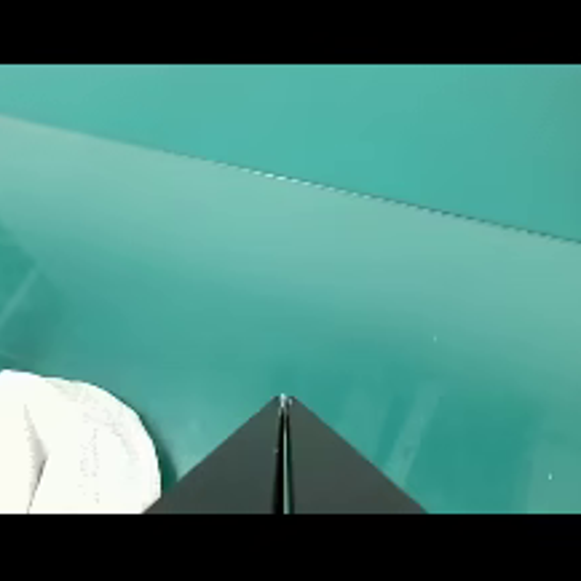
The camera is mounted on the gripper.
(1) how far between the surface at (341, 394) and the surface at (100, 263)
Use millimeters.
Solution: 328 mm
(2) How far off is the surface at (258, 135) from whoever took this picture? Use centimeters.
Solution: 72.8 cm
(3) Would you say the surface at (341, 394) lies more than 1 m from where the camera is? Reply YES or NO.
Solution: NO
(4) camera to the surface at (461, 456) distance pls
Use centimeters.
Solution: 56.7 cm
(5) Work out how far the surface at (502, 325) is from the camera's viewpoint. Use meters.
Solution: 0.637 m
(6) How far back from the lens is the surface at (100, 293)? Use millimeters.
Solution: 699 mm
